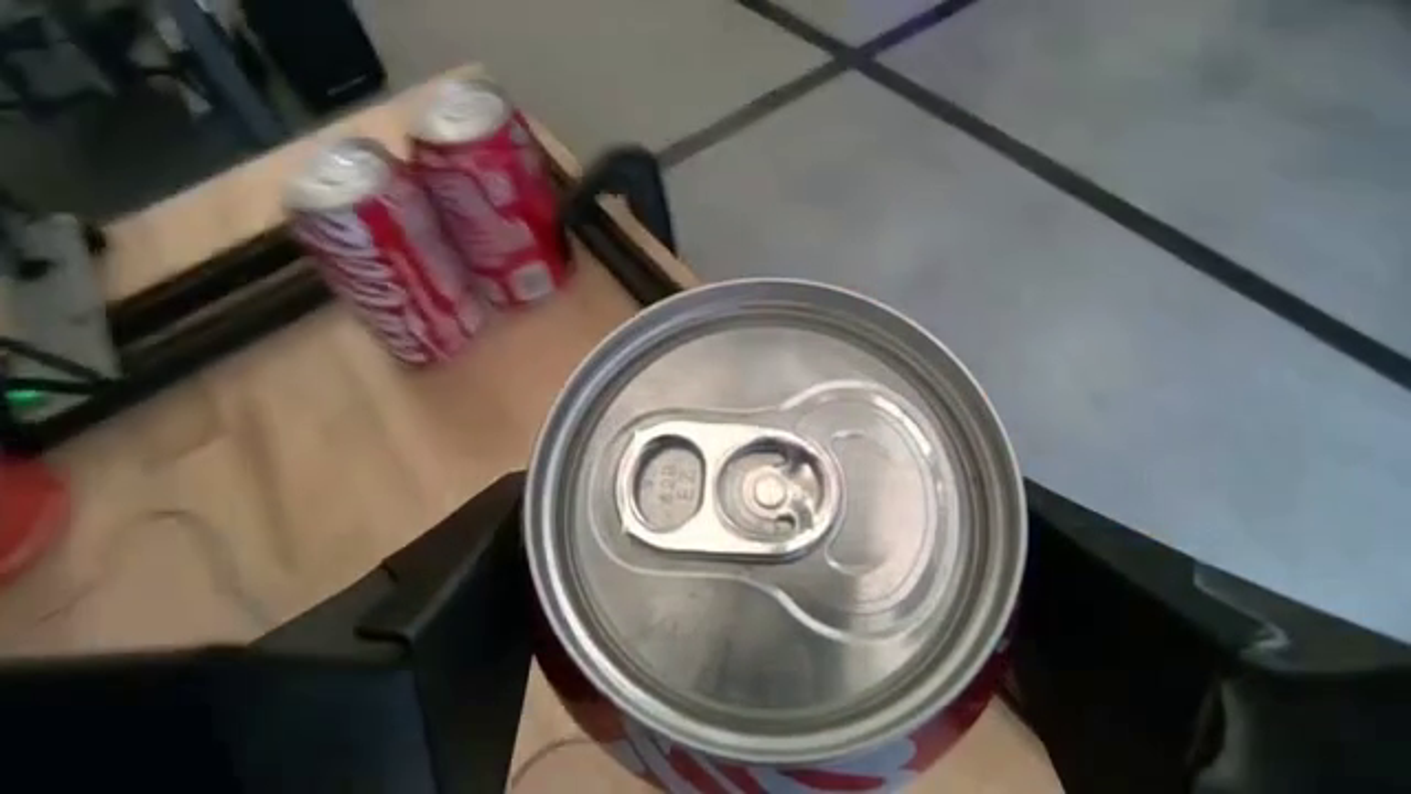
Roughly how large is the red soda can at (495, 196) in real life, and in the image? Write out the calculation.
Physical span ~ 12.1 cm
Endpoints: (439, 86), (545, 294)
Span in the image = sqrt((545 - 439)**2 + (294 - 86)**2) = 233 px
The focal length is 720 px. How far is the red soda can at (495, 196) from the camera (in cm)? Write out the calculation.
Distance from the camera = focal length * physical span / span in the image = 720 * 12.1 / 233 = 37.4 cm
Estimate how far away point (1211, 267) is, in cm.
147.0
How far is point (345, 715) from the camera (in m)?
0.048
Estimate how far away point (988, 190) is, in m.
1.646
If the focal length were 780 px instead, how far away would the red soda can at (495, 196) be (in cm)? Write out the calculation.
Distance from the camera = focal length * physical span / span in the image = 780 * 12.1 / 233 = 40.5 cm
